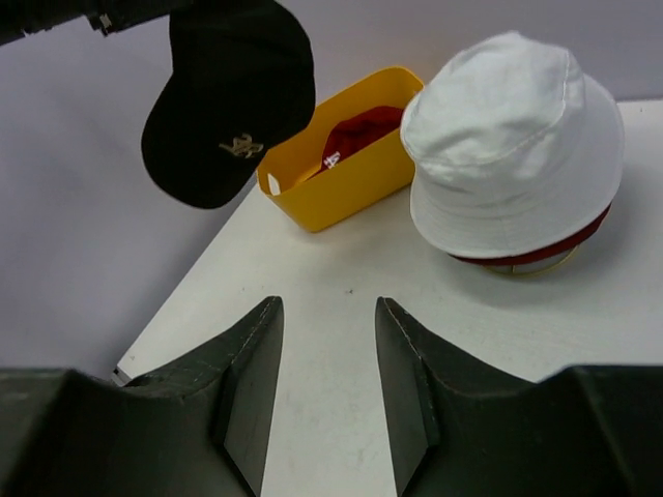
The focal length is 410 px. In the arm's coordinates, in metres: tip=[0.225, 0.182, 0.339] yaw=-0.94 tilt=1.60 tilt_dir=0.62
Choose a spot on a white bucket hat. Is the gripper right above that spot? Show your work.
White bucket hat: at (512, 137)
Spot straight below the gripper: (504, 486)
Offset right in the image ≈ 0.105 m
Offset up in the image ≈ 0.210 m
Image right, in the arm's axes = (cos(yaw), sin(yaw)) = (cos(-0.94), sin(-0.94)) = (0.590, -0.808)
Image up, in the arm's axes = (-sin(yaw), cos(yaw)) = (0.808, 0.590)
Move = offset right × image right + offset up × image up = 0.105 × (0.590, -0.808) + 0.210 × (0.808, 0.590) = (0.232, 0.039) m
Target = tip + move = (0.225, 0.182) + (0.232, 0.039) = (0.457, 0.221) m
Length of the move = √(0.232² + 0.039²) = 0.235 m
Lined up (within 0.02 m)? 0.235 ≥ 0.02, so no
